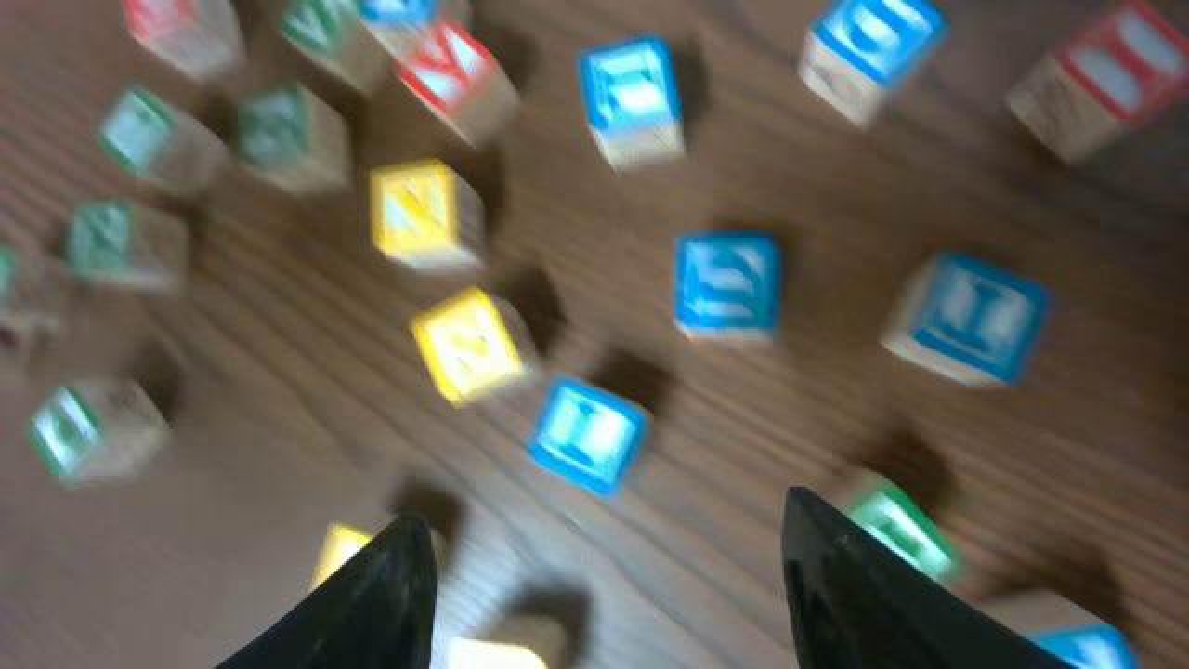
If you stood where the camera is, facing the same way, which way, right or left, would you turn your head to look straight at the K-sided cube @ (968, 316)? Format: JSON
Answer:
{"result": "right"}
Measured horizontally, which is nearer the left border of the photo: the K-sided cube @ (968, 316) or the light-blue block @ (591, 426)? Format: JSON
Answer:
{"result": "the light-blue block"}
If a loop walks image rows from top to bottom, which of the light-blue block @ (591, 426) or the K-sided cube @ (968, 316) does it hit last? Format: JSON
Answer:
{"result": "the light-blue block"}
